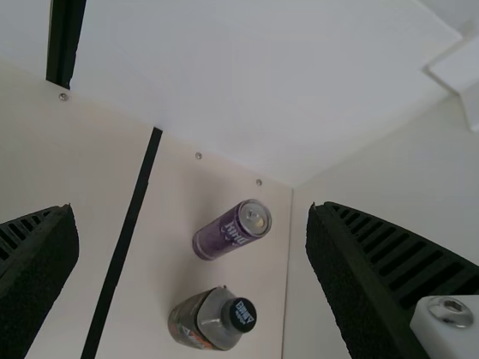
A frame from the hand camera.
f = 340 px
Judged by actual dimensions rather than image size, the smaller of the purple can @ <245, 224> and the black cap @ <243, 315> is the black cap.
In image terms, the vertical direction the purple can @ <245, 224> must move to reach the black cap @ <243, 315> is down.
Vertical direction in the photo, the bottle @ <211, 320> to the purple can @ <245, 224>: up.
